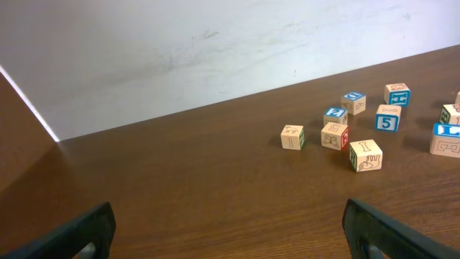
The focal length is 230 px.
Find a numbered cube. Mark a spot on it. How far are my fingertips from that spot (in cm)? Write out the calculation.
Where the fingertips would meet: at (228, 212), depth: about 9.5 cm
Numbered cube: at (366, 154), depth: about 29.8 cm
Forward = object depth - fingertip depth = 29.8 - 9.5 = 20.3 cm
Right of the fingertips: about 17.7 cm
Down from the fingertips: about -0.3 cm
Total distance = sqrt(forward^2 + right^2 + down^2) = sqrt(20.3^2 + 17.7^2 + (-0.3)^2) = 26.9 cm
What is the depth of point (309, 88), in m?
0.57
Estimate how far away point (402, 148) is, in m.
0.33
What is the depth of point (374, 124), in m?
0.40
